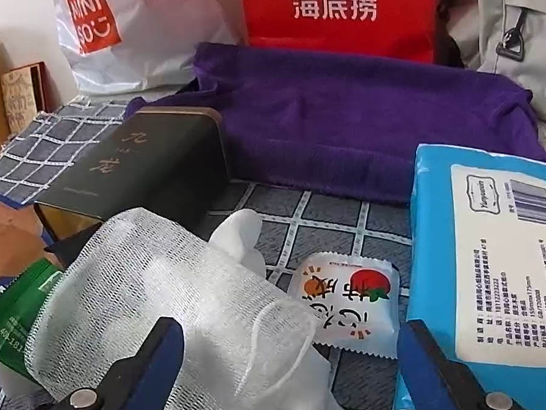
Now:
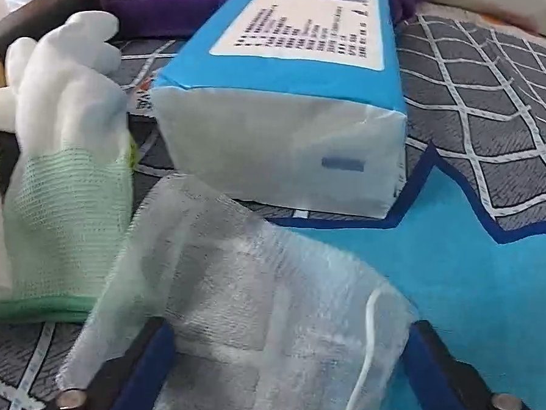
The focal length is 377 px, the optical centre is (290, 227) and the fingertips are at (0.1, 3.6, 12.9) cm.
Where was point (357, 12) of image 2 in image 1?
out of view
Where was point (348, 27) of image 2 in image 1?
out of view
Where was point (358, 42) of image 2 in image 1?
out of view
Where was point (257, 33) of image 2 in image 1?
[490, 314]
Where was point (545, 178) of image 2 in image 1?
out of view
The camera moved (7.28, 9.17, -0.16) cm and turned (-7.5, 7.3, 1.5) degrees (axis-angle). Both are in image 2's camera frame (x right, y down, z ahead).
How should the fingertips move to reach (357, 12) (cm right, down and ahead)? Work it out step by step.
Same point in image 1: out of view, so can't triangulate
Depth ≈ 15.7 cm
Right of the camera ≈ 3.2 cm
Down from the camera ≈ -10.3 cm
From the fingertips = (right, down, depth) − fingertips = (3.2, -10.3, 15.7) − (0.1, 3.6, 12.9) = (3.1, -13.9, 2.8) cm
If I closed now, would that point be between the fingertips? no
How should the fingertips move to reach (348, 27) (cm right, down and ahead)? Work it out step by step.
Same point in image 1: out of view, so can't triangulate
Depth ≈ 14.4 cm
Right of the camera ≈ 2.5 cm
Down from the camera ≈ -8.6 cm
From the fingertips = (right, down, depth) − fingertips = (2.5, -8.6, 14.4) − (0.1, 3.6, 12.9) = (2.4, -12.2, 1.5) cm
If I closed now, would that point be between the fingertips? no
